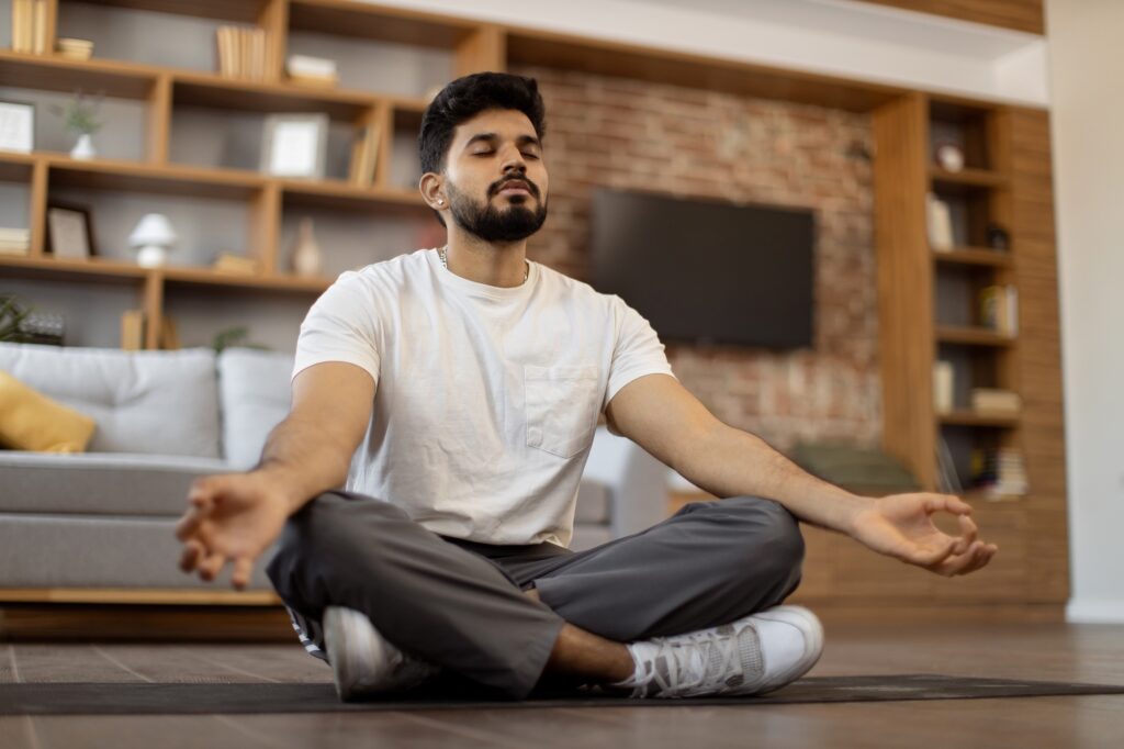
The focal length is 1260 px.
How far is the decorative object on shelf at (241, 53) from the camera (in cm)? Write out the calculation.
Edge pixels: (241, 26), (241, 78)
Real size ≈ 20.7 cm
Size in the image = 78 - 26 = 52 px
Depth = focal length · real size / size in the image = 1260 · 20.7 / 52 = 501.6 cm
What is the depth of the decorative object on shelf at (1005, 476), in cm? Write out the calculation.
Edge pixels: (1007, 446), (1007, 499)
Real size ≈ 25.7 cm
Size in the image = 499 - 446 = 53 px
Depth = focal length · real size / size in the image = 1260 · 25.7 / 53 = 611.0 cm
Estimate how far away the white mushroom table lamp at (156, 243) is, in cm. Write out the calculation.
Edge pixels: (153, 213), (153, 267)
Real size ≈ 21.2 cm
Size in the image = 267 - 213 = 54 px
Depth = focal length · real size / size in the image = 1260 · 21.2 / 54 = 494.7 cm
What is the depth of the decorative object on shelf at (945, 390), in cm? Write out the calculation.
Edge pixels: (943, 360), (943, 414)
Real size ≈ 25.9 cm
Size in the image = 414 - 360 = 54 px
Depth = focal length · real size / size in the image = 1260 · 25.9 / 54 = 604.3 cm
